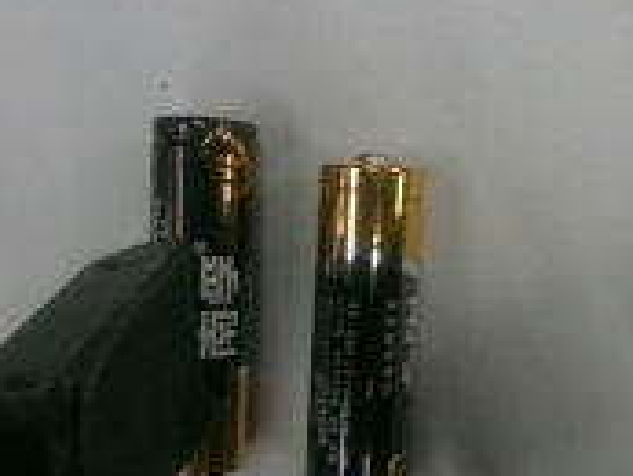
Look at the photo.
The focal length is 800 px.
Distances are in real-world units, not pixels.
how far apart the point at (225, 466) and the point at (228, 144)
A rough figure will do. It's about 4 centimeters.
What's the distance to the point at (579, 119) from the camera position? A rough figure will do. The camera is 11 centimeters from the point at (579, 119).
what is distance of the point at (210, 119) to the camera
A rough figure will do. 11 centimeters or so.
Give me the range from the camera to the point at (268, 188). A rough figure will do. Maybe 12 centimeters.
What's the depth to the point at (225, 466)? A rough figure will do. Depth: 11 centimeters.
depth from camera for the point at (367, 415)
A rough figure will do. About 10 centimeters.
